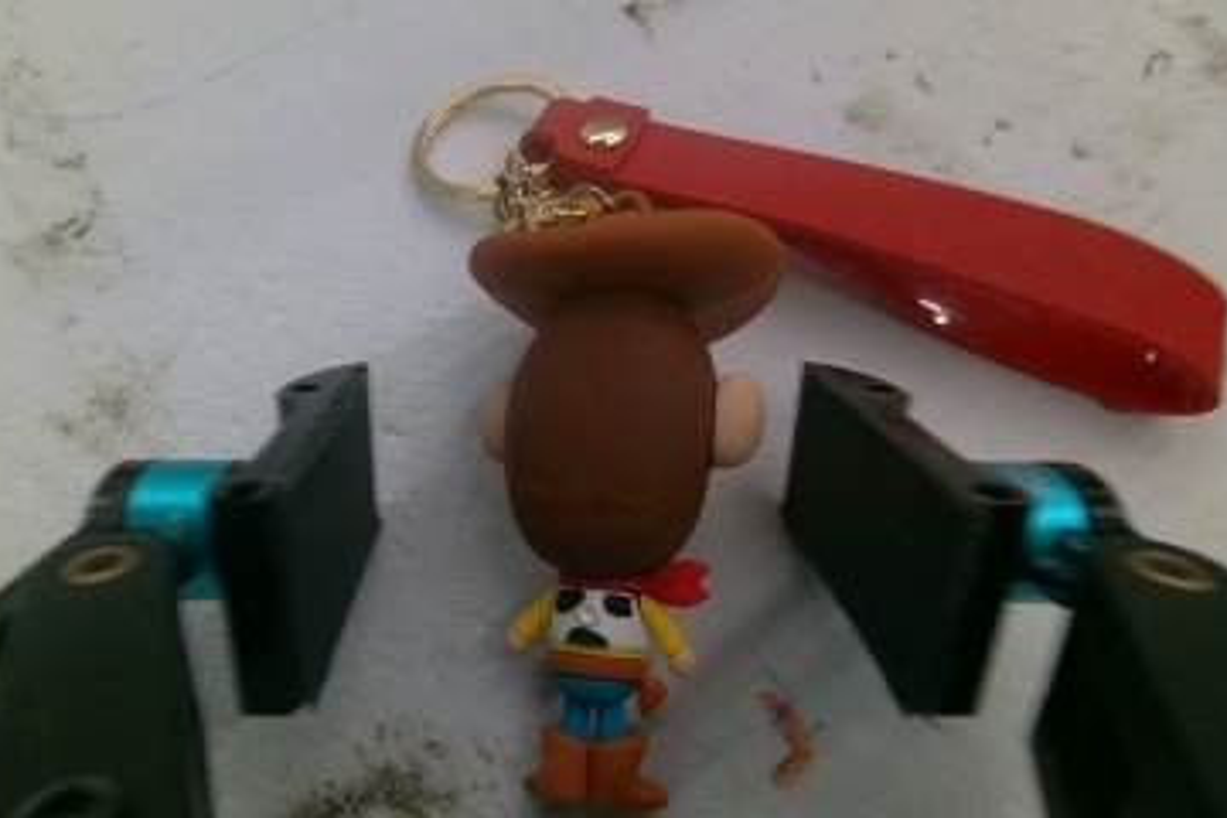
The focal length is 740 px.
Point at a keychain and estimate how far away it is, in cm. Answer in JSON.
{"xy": [632, 281], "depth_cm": 9.0}
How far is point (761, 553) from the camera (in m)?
0.10
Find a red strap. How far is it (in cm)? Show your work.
Position in the image: (1037, 288)
Edge pixels: (556, 98), (1222, 361)
Size in pixels = √((1222 − 556)² + (361 − 98)²) = 716 px
Actual size ≈ 10.6 cm
Distance from the camera = focal length × actual size / size in pixels = 740 × 10.6 / 716 = 11.0 cm
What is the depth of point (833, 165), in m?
0.12
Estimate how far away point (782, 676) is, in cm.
9.7
